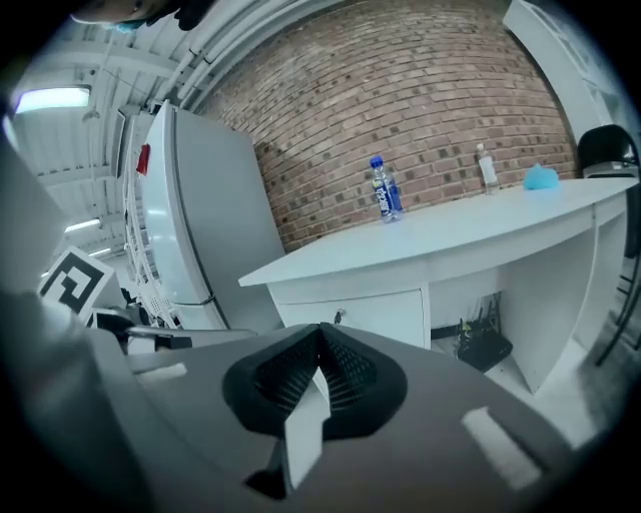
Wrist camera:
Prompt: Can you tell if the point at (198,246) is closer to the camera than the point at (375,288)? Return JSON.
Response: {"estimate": false}

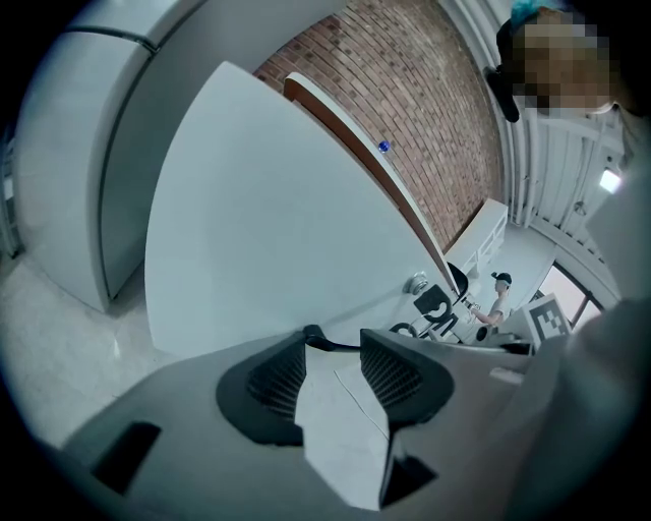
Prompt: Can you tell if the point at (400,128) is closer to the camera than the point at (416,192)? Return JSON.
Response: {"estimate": true}

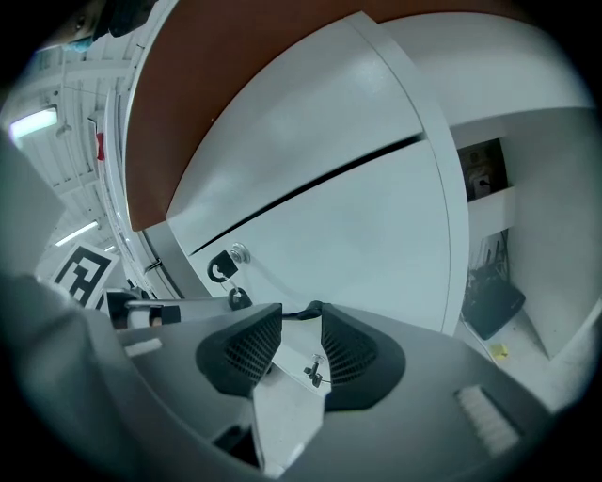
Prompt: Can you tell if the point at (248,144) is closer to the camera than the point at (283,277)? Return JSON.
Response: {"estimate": true}

